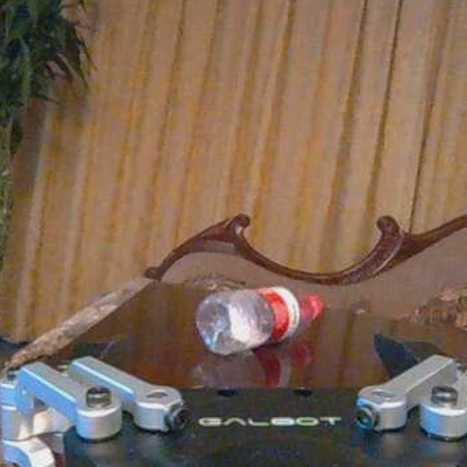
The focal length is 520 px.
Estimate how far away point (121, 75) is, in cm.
251.5
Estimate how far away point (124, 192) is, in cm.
254.5
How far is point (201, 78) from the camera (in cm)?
249.9
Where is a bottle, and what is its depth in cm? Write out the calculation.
Location: (238, 321)
Opposite edges: (253, 290), (266, 342)
Apparent span = √((266 − 253)² + (342 − 290)²) = 54 px
True span ≈ 5.9 cm
Distance = focal length × true span / apparent span = 520 × 5.9 / 54 = 56.8 cm
